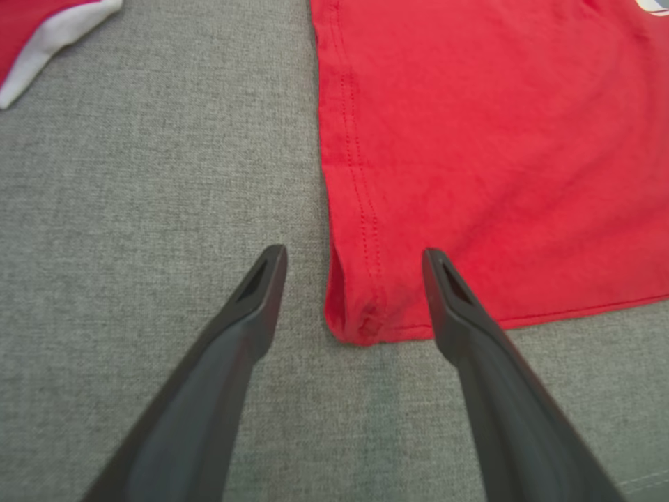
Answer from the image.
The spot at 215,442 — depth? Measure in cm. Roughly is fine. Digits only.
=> 6
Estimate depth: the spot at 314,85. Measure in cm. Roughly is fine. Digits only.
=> 15
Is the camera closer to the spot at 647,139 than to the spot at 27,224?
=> no
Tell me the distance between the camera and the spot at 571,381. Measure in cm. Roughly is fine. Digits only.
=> 13
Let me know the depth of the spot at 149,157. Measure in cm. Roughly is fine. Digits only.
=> 12
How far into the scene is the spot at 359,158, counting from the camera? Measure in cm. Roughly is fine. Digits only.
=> 14
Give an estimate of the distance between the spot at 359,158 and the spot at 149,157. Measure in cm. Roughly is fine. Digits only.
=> 8
